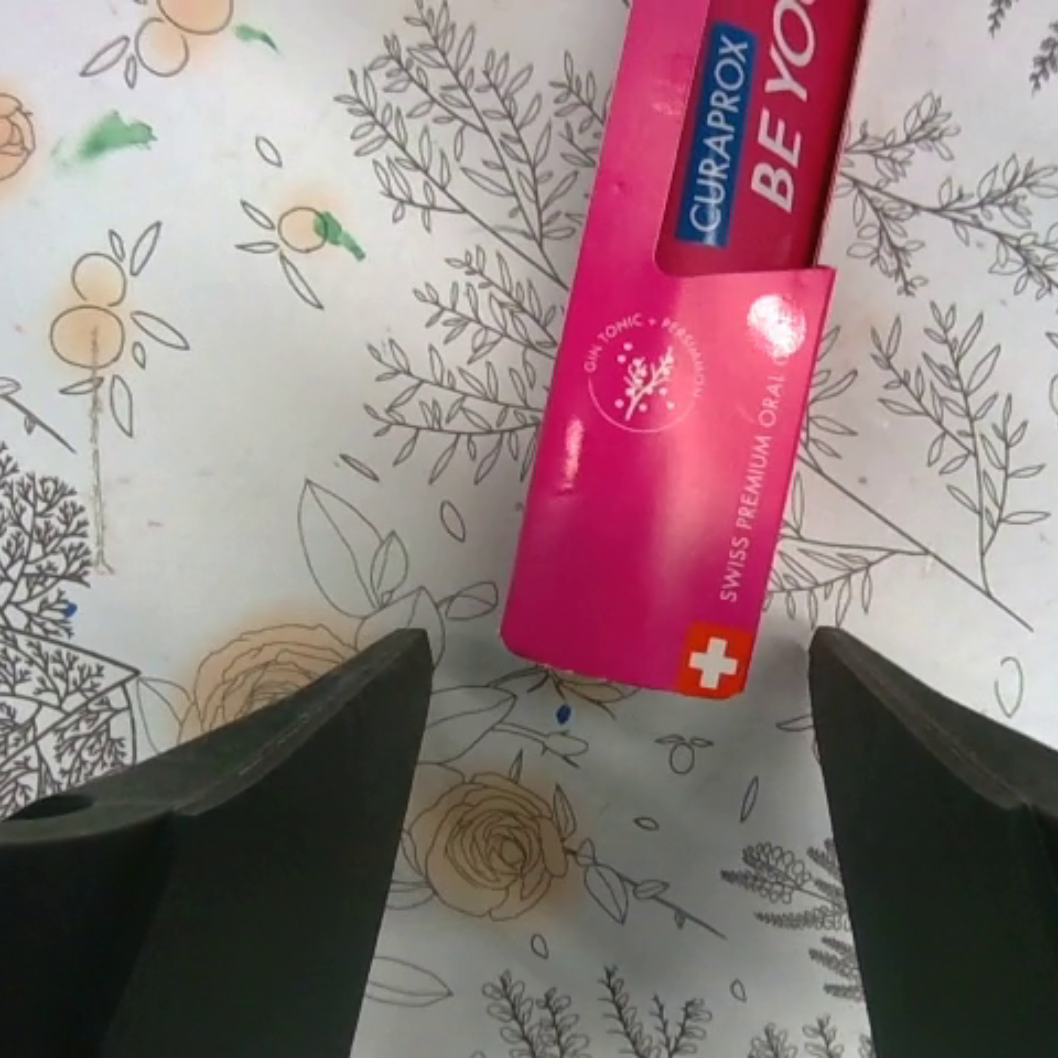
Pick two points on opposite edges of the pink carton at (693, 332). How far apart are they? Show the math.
True span ≈ 3.5 cm
Opposite edges: (569, 306), (815, 358)
Span in the image = √((815 - 569)² + (358 - 306)²) = 251 px
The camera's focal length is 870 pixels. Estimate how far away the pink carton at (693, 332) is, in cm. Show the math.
Depth = focal length × true span / span in the image = 870 × 3.5 / 251 = 12.1 cm
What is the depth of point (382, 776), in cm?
12.0
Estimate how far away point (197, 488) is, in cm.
15.1
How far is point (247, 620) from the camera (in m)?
0.15
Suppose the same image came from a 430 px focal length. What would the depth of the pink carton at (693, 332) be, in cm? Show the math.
Depth = focal length × true span / span in the image = 430 × 3.5 / 251 = 6.0 cm
